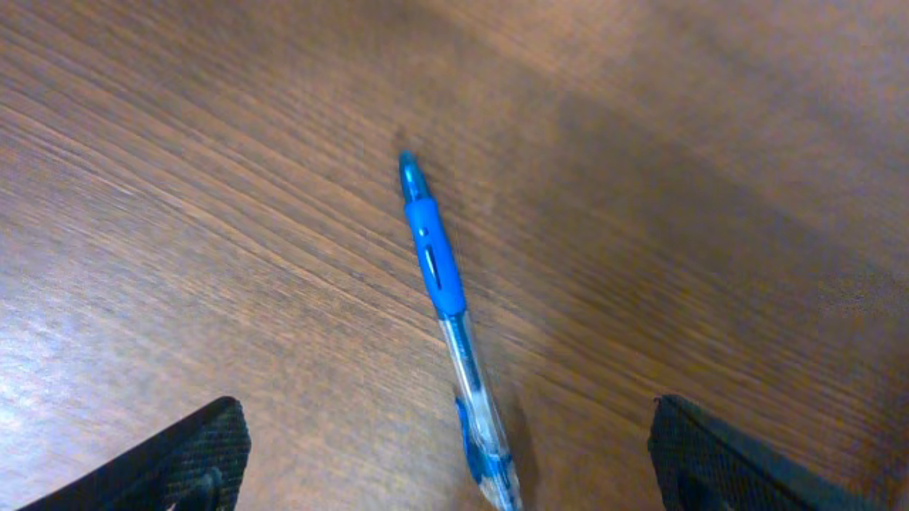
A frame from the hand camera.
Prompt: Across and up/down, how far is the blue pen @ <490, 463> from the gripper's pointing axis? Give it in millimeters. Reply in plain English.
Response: The in-plane displacement from the gripper axis to the blue pen @ <490, 463> amounts to 13mm to the right and 68mm down.

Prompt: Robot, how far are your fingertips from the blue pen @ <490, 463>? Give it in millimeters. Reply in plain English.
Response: From the end effector fingertips to the blue pen @ <490, 463> it is 83mm.

